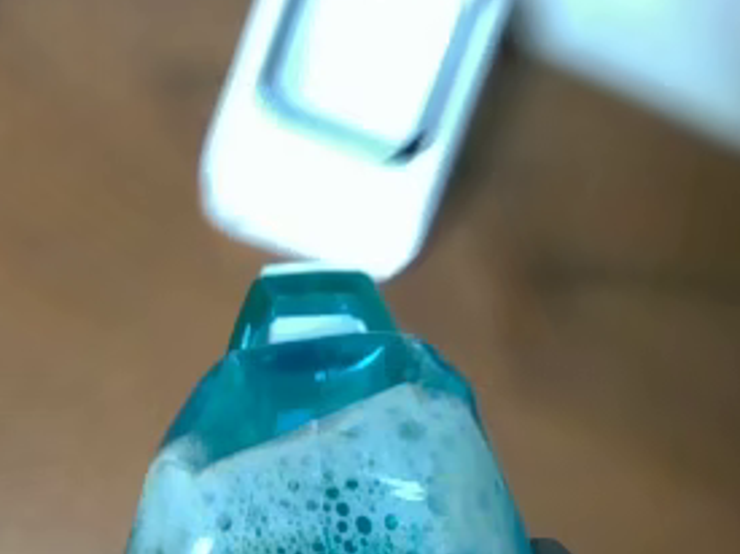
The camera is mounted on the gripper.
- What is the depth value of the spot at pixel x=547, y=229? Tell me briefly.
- The camera sees the spot at pixel x=547, y=229 at a depth of 40.3cm.
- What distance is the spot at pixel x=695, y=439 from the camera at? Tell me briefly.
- From the lens, the spot at pixel x=695, y=439 is about 37.8cm away.
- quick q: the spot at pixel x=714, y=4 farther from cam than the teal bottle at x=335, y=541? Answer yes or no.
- Yes.
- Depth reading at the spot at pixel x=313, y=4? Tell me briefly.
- The camera is separated from the spot at pixel x=313, y=4 by 33.3cm.
